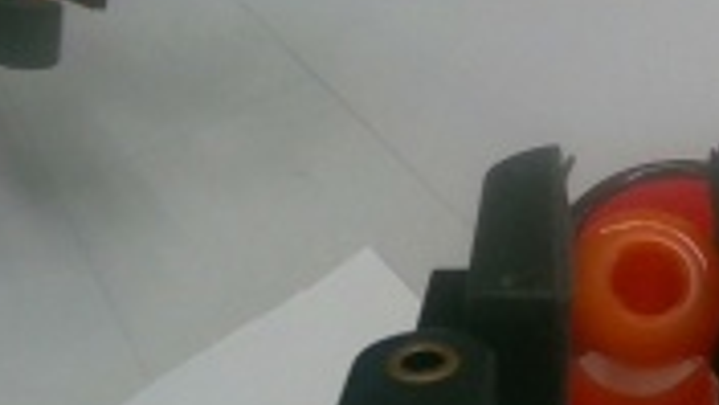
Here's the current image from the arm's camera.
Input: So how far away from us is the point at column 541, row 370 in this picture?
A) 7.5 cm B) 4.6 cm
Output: A
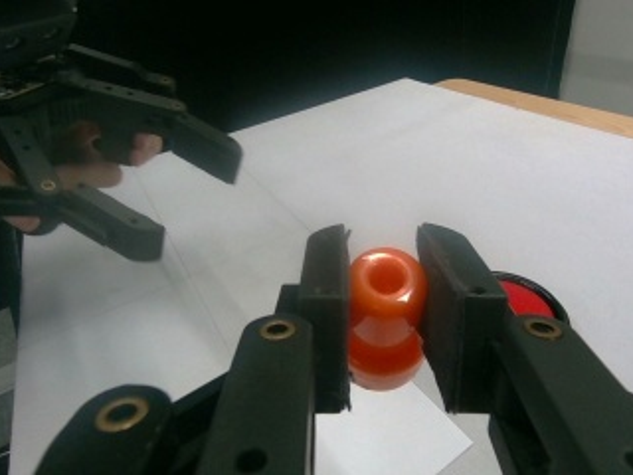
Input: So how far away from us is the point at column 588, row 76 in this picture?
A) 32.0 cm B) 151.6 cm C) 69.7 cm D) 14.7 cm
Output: B
